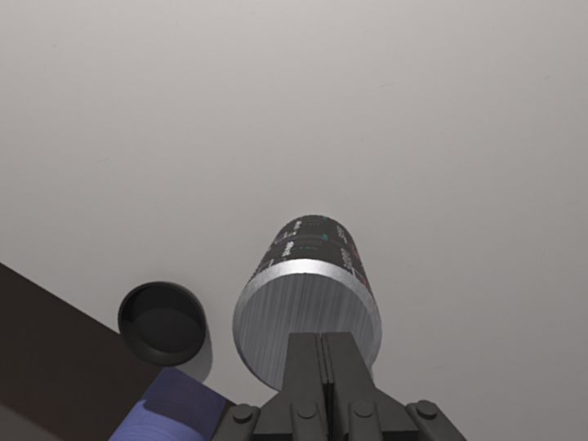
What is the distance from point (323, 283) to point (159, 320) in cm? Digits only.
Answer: 19.9
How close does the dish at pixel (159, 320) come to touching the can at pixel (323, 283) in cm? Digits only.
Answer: 6.5
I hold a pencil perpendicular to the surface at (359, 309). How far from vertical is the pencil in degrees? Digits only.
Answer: 0
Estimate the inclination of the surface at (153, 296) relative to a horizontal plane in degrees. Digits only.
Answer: 0
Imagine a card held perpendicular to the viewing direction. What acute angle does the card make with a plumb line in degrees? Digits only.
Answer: 78
